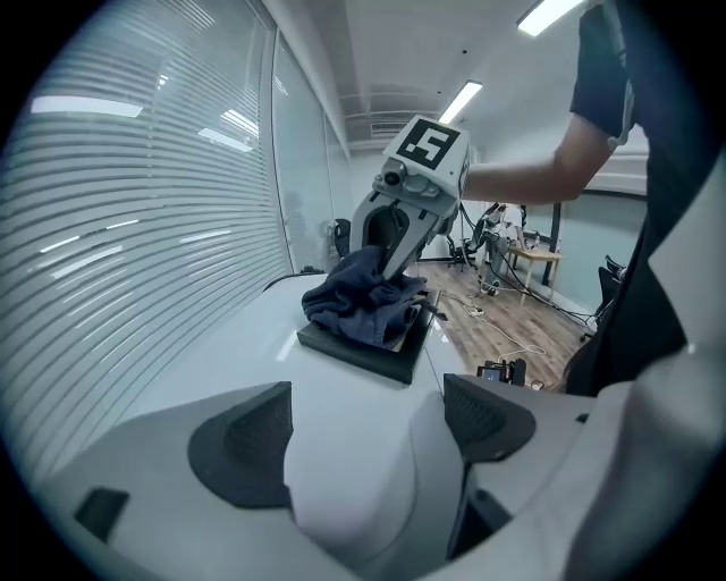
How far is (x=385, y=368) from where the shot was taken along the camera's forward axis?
133mm

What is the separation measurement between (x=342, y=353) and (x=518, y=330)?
2.209 m

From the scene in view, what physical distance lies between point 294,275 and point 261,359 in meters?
0.273

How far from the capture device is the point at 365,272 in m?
0.159

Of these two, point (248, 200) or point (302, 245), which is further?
point (302, 245)

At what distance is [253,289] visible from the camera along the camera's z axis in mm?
549

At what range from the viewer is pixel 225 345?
17.5cm

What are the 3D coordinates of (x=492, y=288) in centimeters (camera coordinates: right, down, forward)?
(197.9, -5.5, 230.2)

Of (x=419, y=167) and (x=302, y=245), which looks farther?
(x=302, y=245)

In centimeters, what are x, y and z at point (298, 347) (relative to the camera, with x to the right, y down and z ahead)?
(-7.3, 6.1, 17.4)

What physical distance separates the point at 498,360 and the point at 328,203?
2147 mm

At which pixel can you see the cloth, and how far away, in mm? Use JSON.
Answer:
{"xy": [364, 297], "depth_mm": 172}

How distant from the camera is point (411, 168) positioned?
0.150m

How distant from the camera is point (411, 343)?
0.505 feet

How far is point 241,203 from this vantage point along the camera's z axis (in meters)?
0.462

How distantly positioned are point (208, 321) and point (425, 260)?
13.825 ft

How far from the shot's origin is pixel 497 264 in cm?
214.9

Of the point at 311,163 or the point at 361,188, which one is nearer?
the point at 311,163
